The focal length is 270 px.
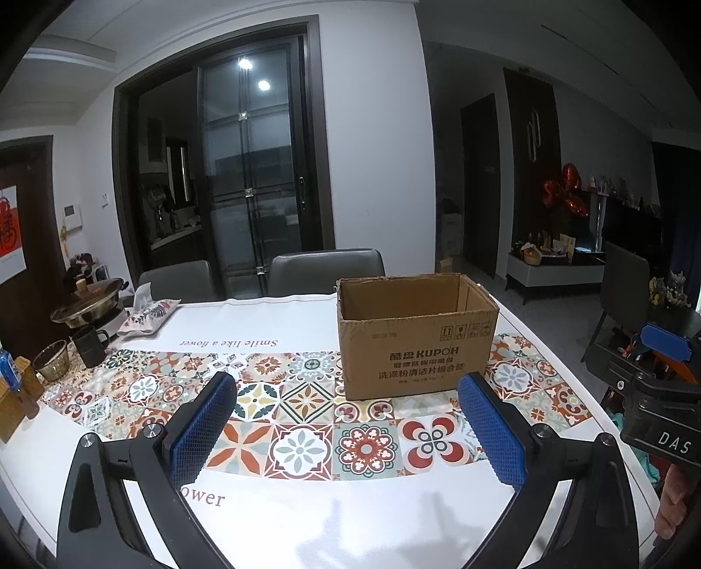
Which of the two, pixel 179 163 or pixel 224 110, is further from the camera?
pixel 179 163

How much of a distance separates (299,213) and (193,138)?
0.897 metres

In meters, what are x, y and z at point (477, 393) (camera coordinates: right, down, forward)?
(0.050, 0.037, 0.090)

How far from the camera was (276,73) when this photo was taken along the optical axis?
1.162 metres

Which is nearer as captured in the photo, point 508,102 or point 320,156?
point 320,156

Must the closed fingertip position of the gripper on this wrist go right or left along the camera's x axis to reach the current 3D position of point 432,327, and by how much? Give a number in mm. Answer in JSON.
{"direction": "right", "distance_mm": 114}

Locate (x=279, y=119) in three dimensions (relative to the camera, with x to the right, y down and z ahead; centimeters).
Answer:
(-39.9, -104.9, 130.1)

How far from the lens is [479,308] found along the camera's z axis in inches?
16.10

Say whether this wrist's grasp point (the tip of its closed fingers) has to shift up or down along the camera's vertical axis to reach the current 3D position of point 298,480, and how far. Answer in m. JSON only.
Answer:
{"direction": "down", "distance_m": 0.195}

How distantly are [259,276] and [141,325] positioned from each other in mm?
1136

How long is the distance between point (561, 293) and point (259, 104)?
309.2 cm

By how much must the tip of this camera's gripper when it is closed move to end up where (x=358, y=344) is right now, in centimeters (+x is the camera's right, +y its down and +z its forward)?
(1.5, 2.7, 22.5)

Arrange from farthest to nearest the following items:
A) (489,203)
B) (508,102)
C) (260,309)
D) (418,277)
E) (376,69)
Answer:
(489,203) → (508,102) → (376,69) → (260,309) → (418,277)

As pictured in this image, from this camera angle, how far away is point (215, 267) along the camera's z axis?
5.433ft

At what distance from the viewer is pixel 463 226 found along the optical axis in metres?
3.397

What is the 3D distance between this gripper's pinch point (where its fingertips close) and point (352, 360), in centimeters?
24.2

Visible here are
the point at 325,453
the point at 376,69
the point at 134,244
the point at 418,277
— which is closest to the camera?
the point at 325,453

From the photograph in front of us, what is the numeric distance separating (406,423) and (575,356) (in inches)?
71.80

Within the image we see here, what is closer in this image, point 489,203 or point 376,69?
point 376,69

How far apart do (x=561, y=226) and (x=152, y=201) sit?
14.338 ft

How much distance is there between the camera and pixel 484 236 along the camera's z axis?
285.4 cm

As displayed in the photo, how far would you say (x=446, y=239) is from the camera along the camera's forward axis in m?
3.518

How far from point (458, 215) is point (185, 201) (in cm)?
380.3

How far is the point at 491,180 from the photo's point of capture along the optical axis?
247.5cm

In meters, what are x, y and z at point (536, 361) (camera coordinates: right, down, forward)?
(0.377, 0.127, 0.430)

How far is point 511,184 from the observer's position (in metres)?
2.097

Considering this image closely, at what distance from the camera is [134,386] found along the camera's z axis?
1.396ft
